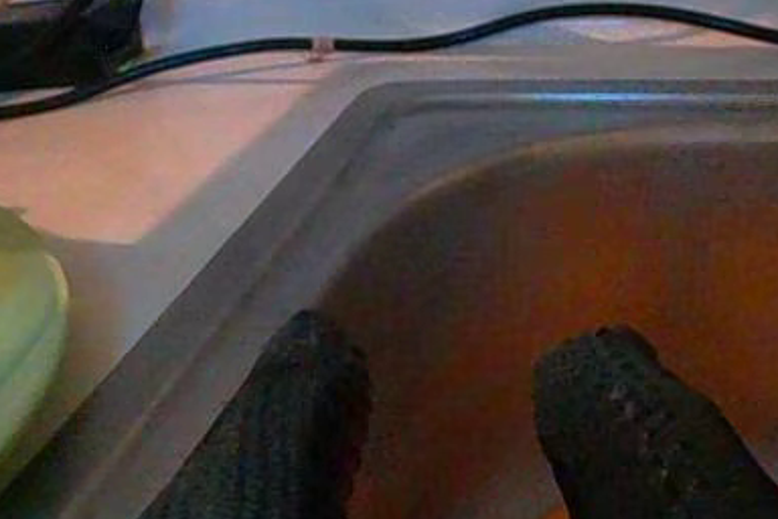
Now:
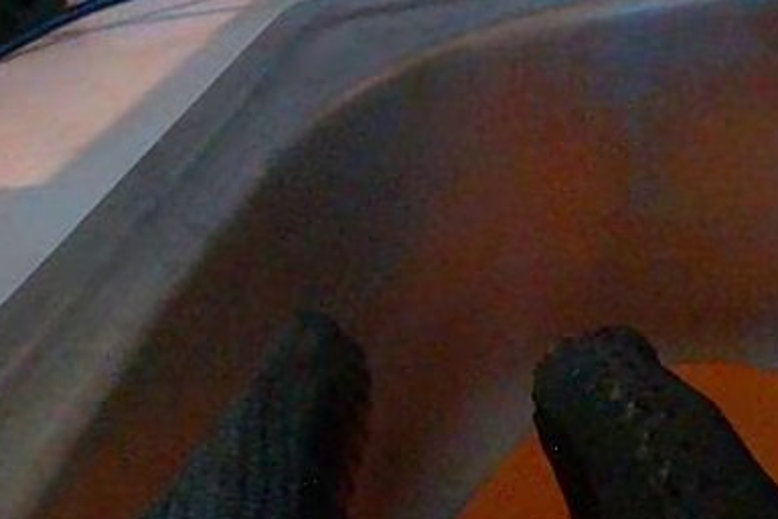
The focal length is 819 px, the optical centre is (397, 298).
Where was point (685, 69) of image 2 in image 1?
[730, 199]
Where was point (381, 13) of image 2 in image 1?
[453, 110]
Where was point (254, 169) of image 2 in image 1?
[336, 258]
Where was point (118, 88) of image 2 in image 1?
[200, 150]
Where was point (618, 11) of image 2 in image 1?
[674, 138]
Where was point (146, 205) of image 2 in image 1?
[240, 284]
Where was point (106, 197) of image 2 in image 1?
[200, 269]
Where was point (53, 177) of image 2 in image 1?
[144, 237]
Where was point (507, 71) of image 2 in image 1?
[566, 181]
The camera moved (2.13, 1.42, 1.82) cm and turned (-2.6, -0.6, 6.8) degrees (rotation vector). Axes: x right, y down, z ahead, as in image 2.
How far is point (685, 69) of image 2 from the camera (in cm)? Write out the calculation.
In image 1: (730, 199)
Lens distortion: small
Corrected for the turn = (730, 199) rotated by (2.6, 0.6, -6.8) degrees = (726, 121)
Parallax in y = 121 - 69 = 52 px
Pixels from centre = 121 - 298 = -177 px
Depth = (focal length * move down - pixels from centre * move ahead) / parallax = (819 * 1.42 - (-177) * 1.82) / 52 = (1162.98 - (-322.14)) / 52 = 1485.12 / 52 = 28.6 cm
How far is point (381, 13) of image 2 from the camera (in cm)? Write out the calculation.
In image 1: (453, 110)
Lens distortion: small
Corrected for the turn = (453, 110) rotated by (2.6, 0.6, -6.8) degrees = (437, 64)
Parallax in x = 437 - 381 = 56 px
Pixels from centre = 437 - 397 = 40 px
Depth = (focal length * move right - pixels from centre * move ahead) / parallax = (819 * 2.13 - 40 * 1.82) / 56 = (1744.47 - 72.8) / 56 = 1671.67 / 56 = 29.9 cm
